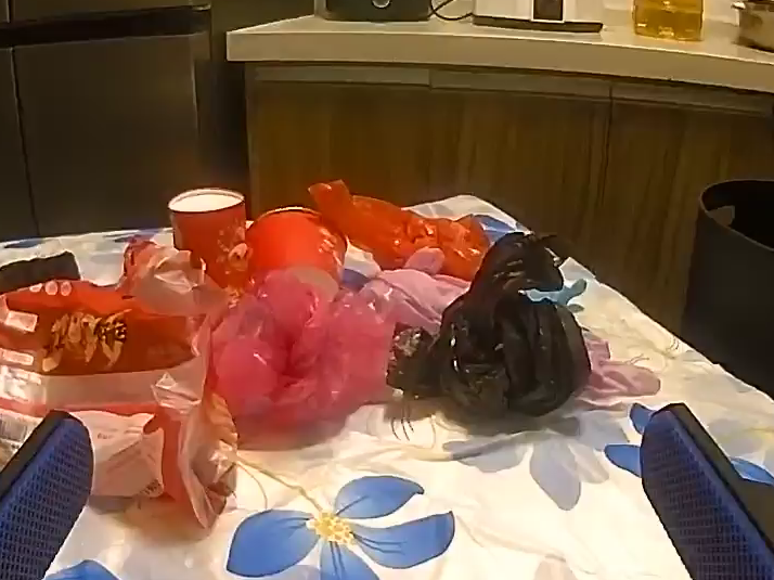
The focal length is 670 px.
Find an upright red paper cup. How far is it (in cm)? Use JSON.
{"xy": [205, 224], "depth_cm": 43.3}
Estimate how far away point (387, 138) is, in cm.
109.9
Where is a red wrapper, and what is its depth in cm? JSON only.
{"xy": [405, 219], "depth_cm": 50.6}
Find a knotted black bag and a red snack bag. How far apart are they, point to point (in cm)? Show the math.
Knotted black bag: pixel (503, 338), depth ~ 34.4 cm
Red snack bag: pixel (91, 365), depth ~ 28.5 cm
Offset in the image plane ~ 19.8 cm
Depth offset = 34.4 - 28.5 = 5.9 cm
Total distance = sqrt(offset in the image plane**2 + depth offset**2) = sqrt(19.8**2 + 5.9**2) = 20.7 cm
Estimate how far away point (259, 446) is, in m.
0.34
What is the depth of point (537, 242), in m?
0.34
